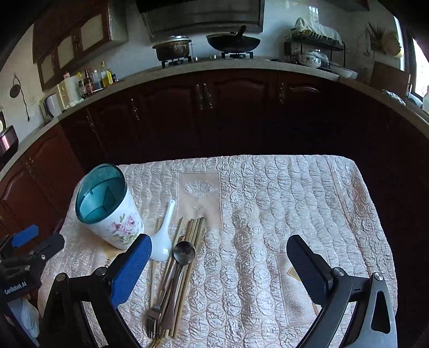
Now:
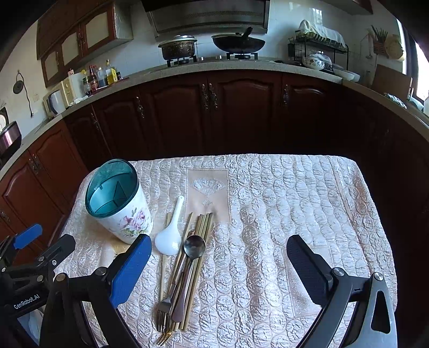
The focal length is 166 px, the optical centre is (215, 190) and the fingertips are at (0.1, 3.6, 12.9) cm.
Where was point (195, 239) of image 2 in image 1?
[184, 245]
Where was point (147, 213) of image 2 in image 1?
[136, 218]
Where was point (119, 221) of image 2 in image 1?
[107, 227]
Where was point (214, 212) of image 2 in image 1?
[206, 217]
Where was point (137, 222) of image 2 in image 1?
[127, 227]
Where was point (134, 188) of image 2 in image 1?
[122, 193]
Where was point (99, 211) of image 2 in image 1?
[88, 217]
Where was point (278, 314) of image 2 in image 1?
[270, 323]
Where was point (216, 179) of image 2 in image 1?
[208, 182]
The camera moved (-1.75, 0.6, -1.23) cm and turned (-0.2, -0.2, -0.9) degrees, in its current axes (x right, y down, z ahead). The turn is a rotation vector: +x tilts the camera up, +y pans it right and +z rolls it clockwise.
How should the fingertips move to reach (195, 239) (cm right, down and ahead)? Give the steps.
Same point in image 1: (184, 245)
Lens distortion: too large to triangulate
Estimated depth ≈ 28.7 cm
Right of the camera ≈ -3.7 cm
Down from the camera ≈ 8.8 cm
Offset = (right, down, depth) − fingertips = (-3.7, 8.8, 28.7) − (0.1, 3.6, 12.9) = (-3.8, 5.2, 15.8) cm
If I closed now, would that point be between the fingertips? no
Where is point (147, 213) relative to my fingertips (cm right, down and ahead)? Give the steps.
Same point in image 1: (136, 218)
Lens distortion: too large to triangulate
Estimated depth ≈ 31.0 cm
Right of the camera ≈ -13.8 cm
Down from the camera ≈ 4.7 cm
Offset = (right, down, depth) − fingertips = (-13.8, 4.7, 31.0) − (0.1, 3.6, 12.9) = (-13.9, 1.1, 18.1) cm
If I closed now, would that point be between the fingertips? no
